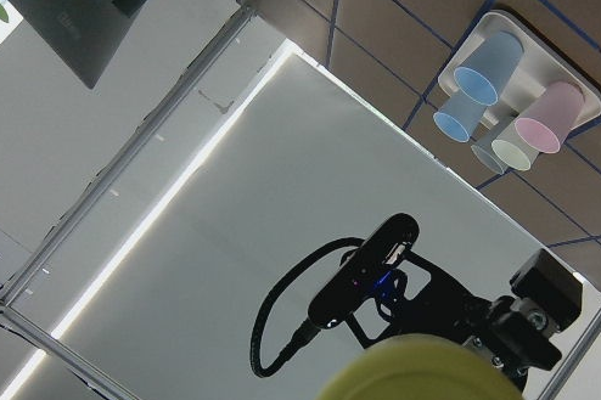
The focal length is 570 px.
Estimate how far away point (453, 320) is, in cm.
31.3
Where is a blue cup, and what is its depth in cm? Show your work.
Location: (483, 77)
Endpoints: (475, 50), (507, 82)
Size in pixels = √((507 - 475)² + (82 - 50)²) = 45 px
True size ≈ 6.4 cm
Distance = focal length × true size / size in pixels = 570 × 6.4 / 45 = 81.1 cm
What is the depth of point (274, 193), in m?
2.490
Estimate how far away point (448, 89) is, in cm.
107.0
